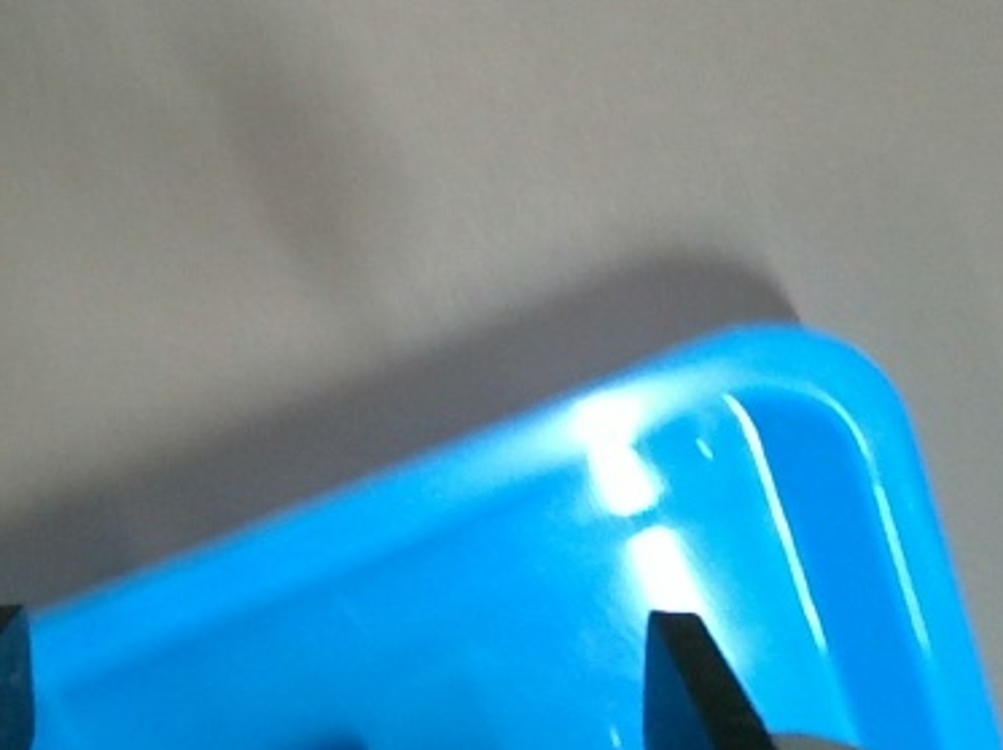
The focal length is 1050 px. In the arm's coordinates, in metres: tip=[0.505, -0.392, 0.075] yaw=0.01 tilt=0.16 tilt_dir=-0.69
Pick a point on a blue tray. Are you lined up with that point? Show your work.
Blue tray: pixel (434, 625)
Where the gripper would land: (322, 526)
Offset right in the picture ~ 0.028 m
Offset up in the picture ~ -0.042 m
Picture right, in the arm's axes = (cos(yaw), sin(yaw)) = (cos(0.01), sin(0.01)) = (1.000, 0.010)
Picture up, in the arm's axes = (-sin(yaw), cos(yaw)) = (-0.010, 1.000)
Move = offset right * picture right + offset up * picture up = 0.028 * (1.000, 0.010) + (-0.042) * (-0.010, 1.000) = (0.028, -0.042) m
Target = tip + move = (0.505, -0.392) + (0.028, -0.042) = (0.533, -0.434) m
Length of the move = sqrt(0.028**2 + (-0.042)**2) = 0.050 m
Lined up (within 0.02 m)? 0.050 >= 0.02, so no
